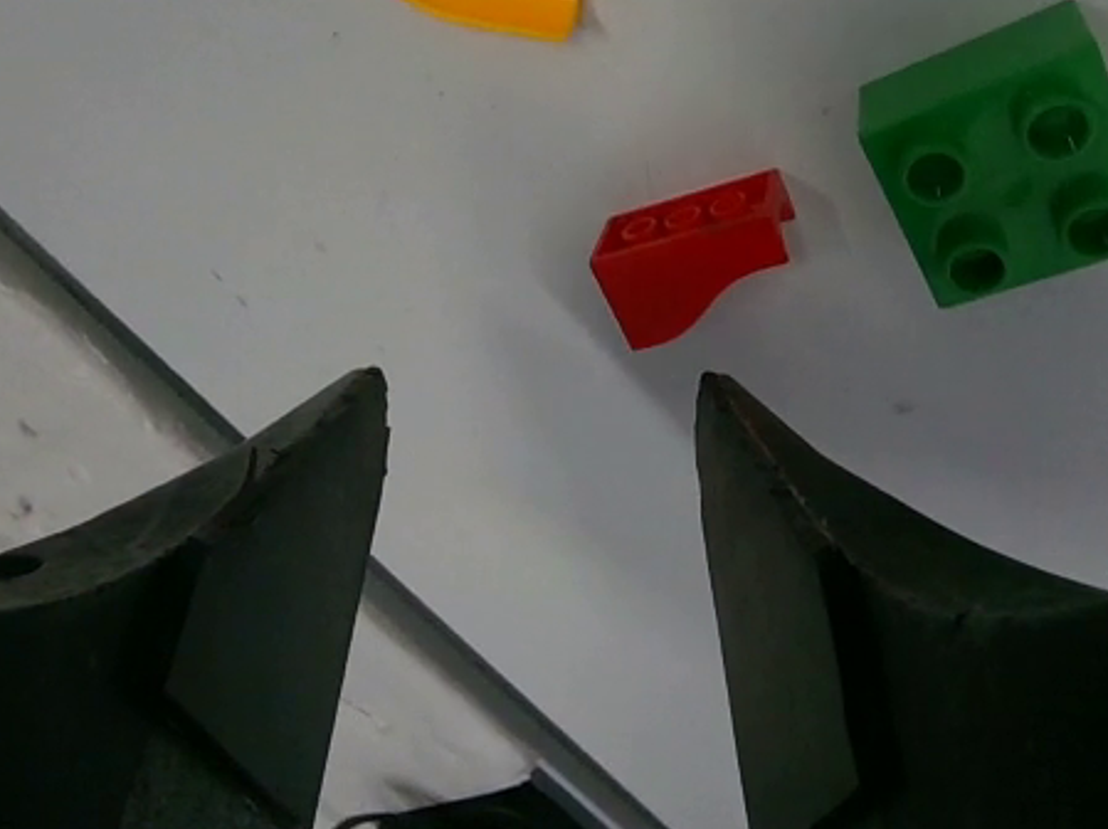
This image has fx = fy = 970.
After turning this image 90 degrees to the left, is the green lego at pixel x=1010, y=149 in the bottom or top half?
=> Top.
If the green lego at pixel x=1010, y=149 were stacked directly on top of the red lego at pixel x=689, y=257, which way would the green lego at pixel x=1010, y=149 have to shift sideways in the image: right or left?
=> Left.
